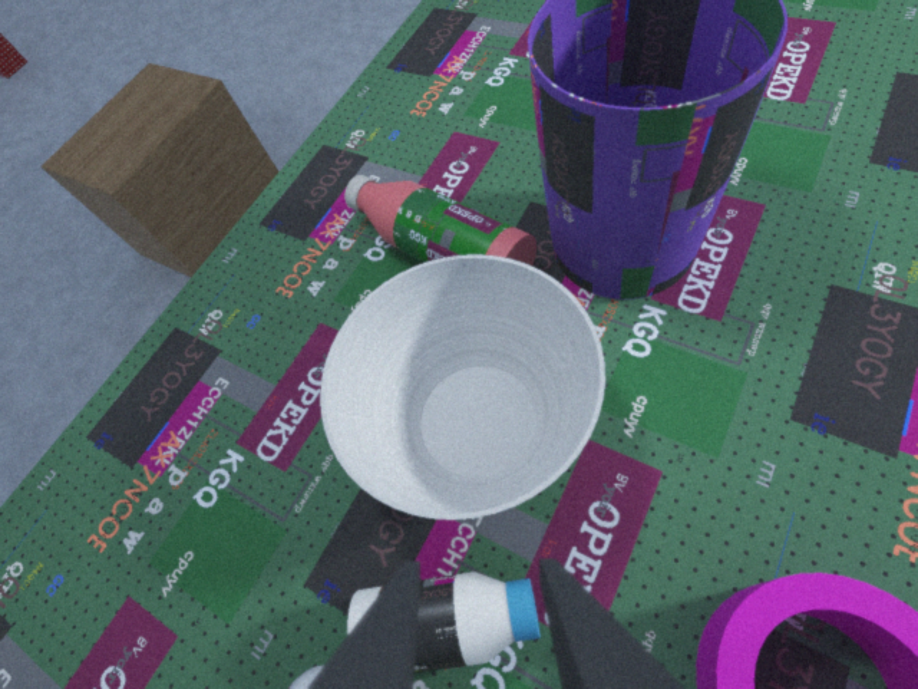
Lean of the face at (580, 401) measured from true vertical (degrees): 24°
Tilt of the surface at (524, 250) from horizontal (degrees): 90°
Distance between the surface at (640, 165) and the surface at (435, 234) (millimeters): 166 mm
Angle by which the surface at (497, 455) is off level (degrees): 0°
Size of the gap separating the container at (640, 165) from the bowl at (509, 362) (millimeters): 46 mm
